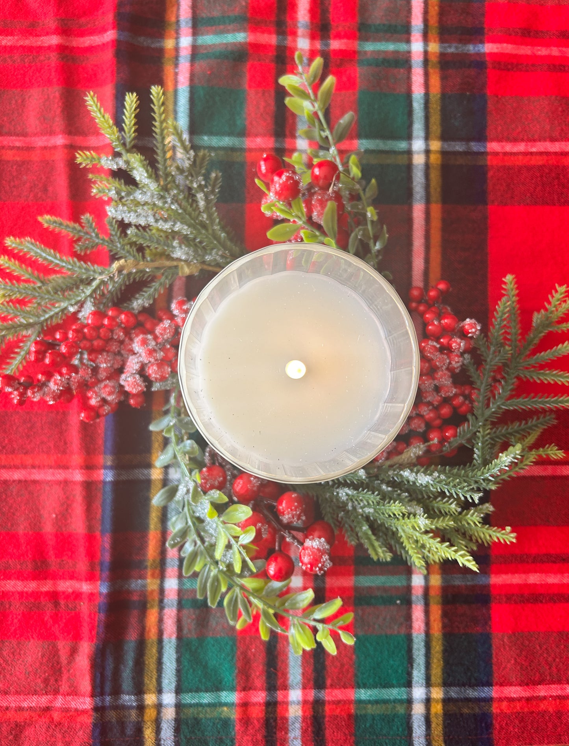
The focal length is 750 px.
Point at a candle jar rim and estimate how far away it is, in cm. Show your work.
Location: (317, 467)
Endpoints: (286, 243), (317, 480)
Size in pixels = sqrt((317 - 286)^2 + (480 - 243)^2) = 239 px
True size: about 8.5 cm
Depth = focal length * true size / size in pixels = 750 * 8.5 / 239 = 26.7 cm
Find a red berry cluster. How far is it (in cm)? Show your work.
Location: (437, 376)
Endpoints: (425, 465), (447, 283)
Size in pixels = sqrt((447 - 425)^2 + (465 - 283)^2) = 183 px
True size: about 7.4 cm
Depth = focal length * true size / size in pixels = 750 * 7.4 / 183 = 30.3 cm
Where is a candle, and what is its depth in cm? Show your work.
Location: (298, 363)
Endpoints: (182, 350), (417, 374)
Size in pixels = sqrt((417 - 182)^2 + (374 - 350)^2) = 236 px
True size: about 8.5 cm
Depth = focal length * true size / size in pixels = 750 * 8.5 / 236 = 27.0 cm
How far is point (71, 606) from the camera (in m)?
0.325
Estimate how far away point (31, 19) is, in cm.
33.3
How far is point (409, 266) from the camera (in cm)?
32.9
